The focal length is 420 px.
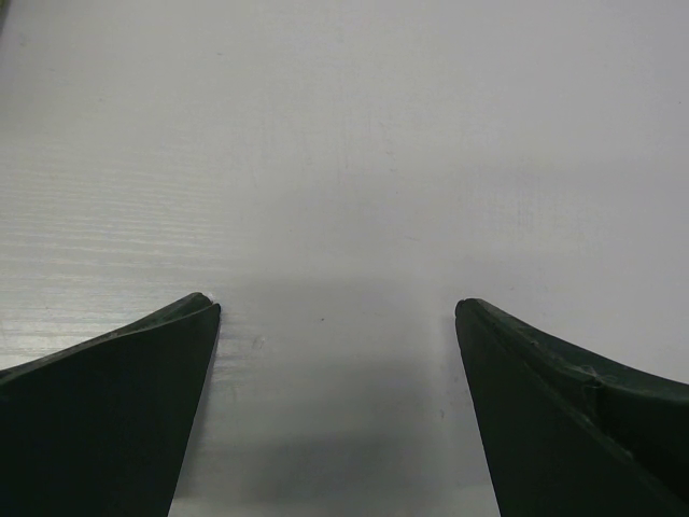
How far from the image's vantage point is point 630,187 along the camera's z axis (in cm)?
20.9

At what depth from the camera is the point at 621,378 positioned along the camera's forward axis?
77 millimetres

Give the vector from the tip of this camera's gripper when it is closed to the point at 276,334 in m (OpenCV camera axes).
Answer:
(-0.021, 0.010, 0.004)

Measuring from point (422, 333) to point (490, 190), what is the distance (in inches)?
2.95

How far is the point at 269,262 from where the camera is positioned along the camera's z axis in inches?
6.35

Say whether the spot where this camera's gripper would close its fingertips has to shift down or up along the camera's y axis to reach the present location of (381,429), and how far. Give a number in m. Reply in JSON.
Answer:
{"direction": "down", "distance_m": 0.044}

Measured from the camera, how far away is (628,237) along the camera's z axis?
0.655 feet

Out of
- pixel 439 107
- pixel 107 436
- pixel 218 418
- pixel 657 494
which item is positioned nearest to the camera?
pixel 657 494

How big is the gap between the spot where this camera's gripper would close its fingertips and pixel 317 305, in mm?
13

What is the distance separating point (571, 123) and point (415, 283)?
12.6 cm

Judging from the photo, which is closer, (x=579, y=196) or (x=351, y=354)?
(x=351, y=354)

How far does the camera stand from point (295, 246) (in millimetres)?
165

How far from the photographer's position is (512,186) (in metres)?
0.195

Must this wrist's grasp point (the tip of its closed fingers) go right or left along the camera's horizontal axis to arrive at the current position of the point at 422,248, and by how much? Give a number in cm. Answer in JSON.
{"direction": "right", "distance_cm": 3.6}

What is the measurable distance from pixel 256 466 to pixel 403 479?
5.1cm

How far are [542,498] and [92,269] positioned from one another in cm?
15.0

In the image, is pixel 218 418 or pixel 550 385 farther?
pixel 218 418

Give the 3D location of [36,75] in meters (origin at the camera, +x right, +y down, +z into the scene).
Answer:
(-0.121, -0.071, 0.165)

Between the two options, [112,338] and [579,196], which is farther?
[579,196]

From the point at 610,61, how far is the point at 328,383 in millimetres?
235

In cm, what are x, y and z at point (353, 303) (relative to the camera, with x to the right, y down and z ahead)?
(0.5, 1.8, 16.3)

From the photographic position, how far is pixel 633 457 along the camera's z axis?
61 mm

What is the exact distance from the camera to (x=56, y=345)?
0.454 feet

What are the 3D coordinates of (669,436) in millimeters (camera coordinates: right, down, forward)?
(42, 23, 54)

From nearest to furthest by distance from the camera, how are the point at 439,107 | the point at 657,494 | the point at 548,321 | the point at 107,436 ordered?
1. the point at 657,494
2. the point at 107,436
3. the point at 548,321
4. the point at 439,107

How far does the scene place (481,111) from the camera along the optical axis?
20.5 centimetres

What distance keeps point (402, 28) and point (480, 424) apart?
186 millimetres
